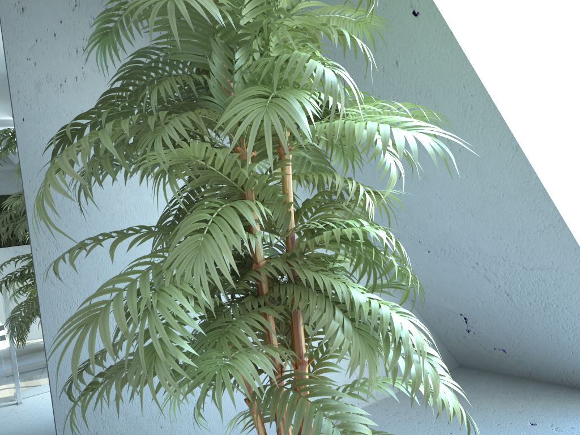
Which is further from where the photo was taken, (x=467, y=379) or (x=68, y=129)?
(x=467, y=379)

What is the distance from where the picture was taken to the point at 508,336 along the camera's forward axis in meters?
2.53

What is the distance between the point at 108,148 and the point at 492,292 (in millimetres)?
2015

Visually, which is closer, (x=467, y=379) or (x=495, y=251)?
(x=495, y=251)

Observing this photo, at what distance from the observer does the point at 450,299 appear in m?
2.62

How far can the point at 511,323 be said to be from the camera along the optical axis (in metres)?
2.44

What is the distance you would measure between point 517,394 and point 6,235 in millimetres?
2431

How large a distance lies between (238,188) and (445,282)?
1746 mm

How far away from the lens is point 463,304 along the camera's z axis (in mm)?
2579

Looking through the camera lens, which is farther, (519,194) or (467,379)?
(467,379)

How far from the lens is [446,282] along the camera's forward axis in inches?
99.8

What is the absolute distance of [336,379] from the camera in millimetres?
2569

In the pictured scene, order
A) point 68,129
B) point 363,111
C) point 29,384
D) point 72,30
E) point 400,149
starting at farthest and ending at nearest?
point 72,30 > point 29,384 > point 363,111 > point 68,129 > point 400,149

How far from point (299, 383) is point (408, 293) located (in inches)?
16.1

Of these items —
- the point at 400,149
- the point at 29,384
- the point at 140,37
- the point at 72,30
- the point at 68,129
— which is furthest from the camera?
the point at 140,37

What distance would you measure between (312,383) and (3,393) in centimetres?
133

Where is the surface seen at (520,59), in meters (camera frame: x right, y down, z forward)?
(0.80, -0.54, 1.74)

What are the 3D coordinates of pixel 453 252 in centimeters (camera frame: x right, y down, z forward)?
(76, 16, 232)

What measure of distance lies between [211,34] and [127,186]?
42.9 inches

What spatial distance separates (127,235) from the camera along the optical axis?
1027mm

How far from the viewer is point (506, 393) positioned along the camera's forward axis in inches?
100

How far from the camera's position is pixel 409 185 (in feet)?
7.13

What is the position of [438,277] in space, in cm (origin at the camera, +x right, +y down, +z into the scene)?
(75, 31, 254)
